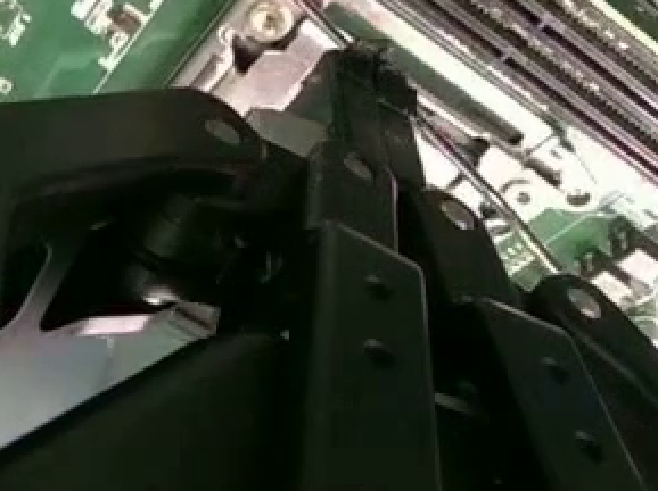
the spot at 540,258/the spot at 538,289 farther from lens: spot at 540,258
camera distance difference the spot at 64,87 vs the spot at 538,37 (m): 0.032
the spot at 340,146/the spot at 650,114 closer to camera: spot at 340,146
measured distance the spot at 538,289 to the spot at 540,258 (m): 0.094
